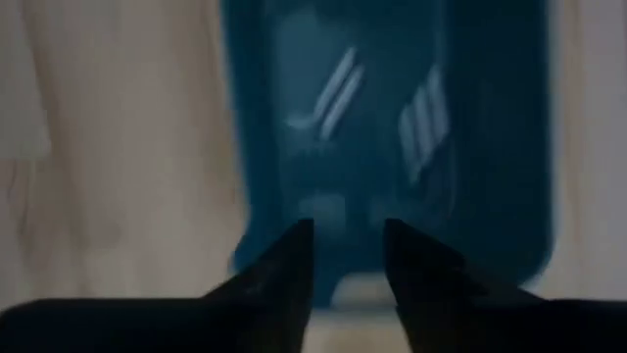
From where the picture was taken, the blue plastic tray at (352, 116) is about 20.7 centimeters away.
